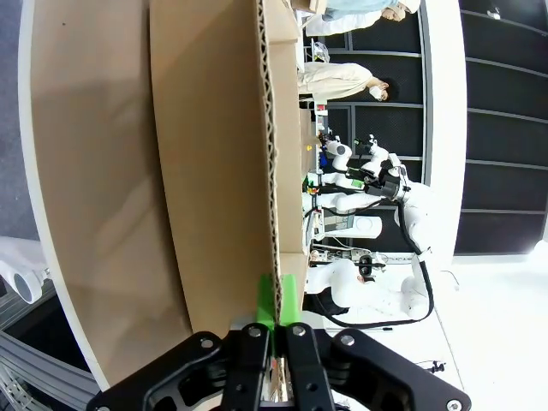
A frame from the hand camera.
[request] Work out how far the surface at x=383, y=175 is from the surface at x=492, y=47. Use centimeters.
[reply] The distance is about 492.1 centimetres.
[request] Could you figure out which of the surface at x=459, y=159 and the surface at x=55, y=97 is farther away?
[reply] Farther: the surface at x=459, y=159
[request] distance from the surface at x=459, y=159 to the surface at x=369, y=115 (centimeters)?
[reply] I get 166.0 centimetres.
